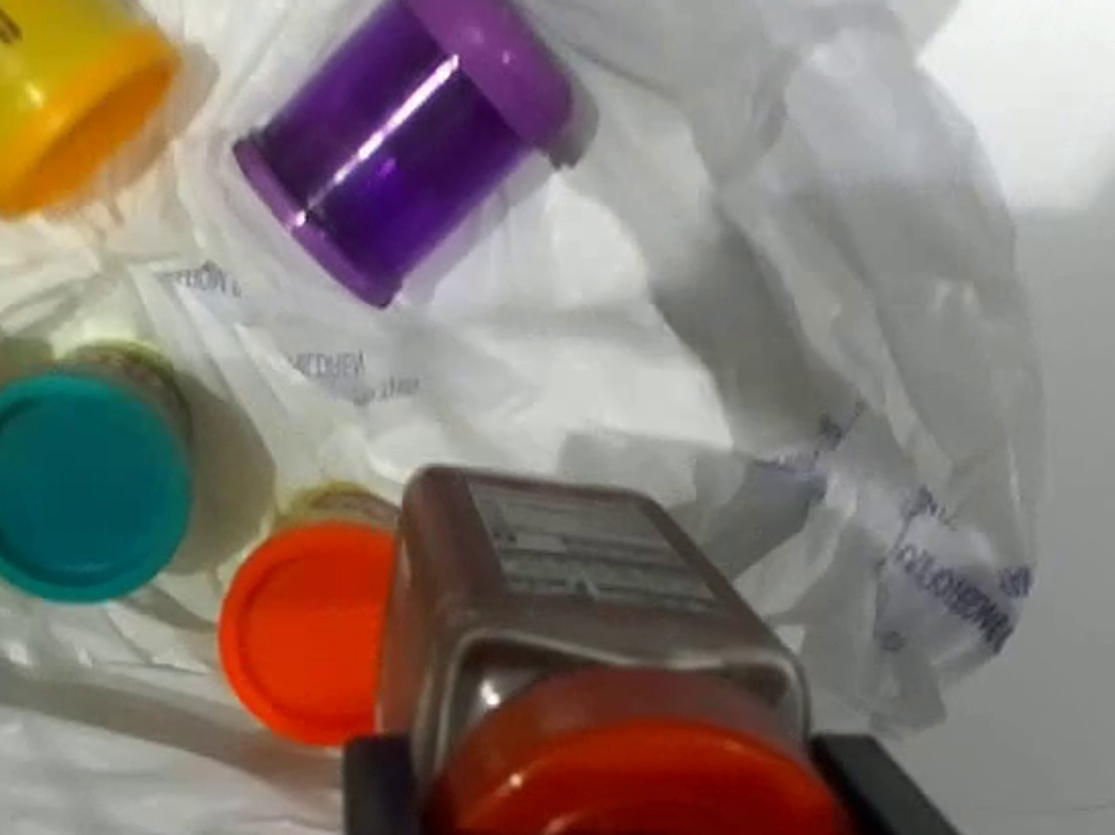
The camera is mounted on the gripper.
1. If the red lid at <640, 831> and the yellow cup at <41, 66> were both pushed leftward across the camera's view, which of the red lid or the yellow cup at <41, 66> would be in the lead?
the yellow cup
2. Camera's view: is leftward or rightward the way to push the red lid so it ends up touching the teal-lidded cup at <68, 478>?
leftward
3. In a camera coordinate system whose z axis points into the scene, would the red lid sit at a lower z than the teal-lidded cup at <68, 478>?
yes
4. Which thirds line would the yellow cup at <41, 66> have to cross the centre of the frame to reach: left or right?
right
